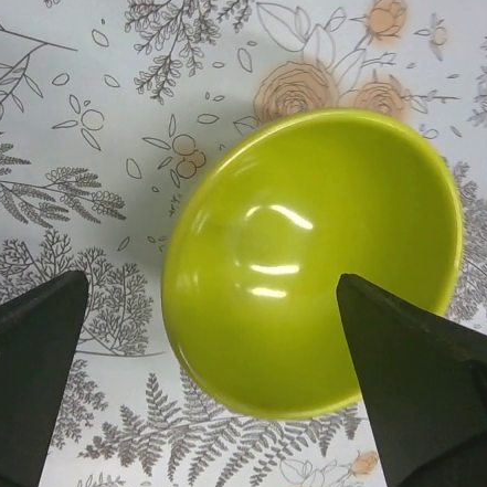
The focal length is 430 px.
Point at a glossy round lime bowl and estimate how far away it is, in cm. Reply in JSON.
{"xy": [330, 193], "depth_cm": 17.6}
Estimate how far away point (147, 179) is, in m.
0.177
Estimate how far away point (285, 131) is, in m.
0.126
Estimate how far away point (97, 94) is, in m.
0.162
